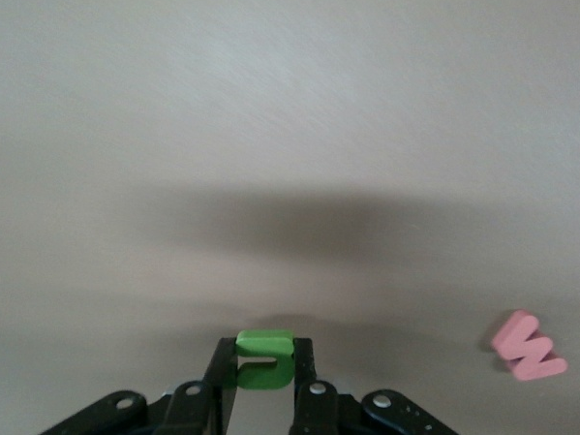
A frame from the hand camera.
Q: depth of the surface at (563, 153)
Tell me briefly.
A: The surface at (563, 153) sits about 17.4 cm away.
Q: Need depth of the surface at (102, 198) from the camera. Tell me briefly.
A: I'd say 18.5 cm.
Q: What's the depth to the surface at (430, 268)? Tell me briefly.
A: 18.5 cm, roughly.
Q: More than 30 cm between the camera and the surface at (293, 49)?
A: no
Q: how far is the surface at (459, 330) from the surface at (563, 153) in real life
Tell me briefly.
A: Approximately 9.8 cm.
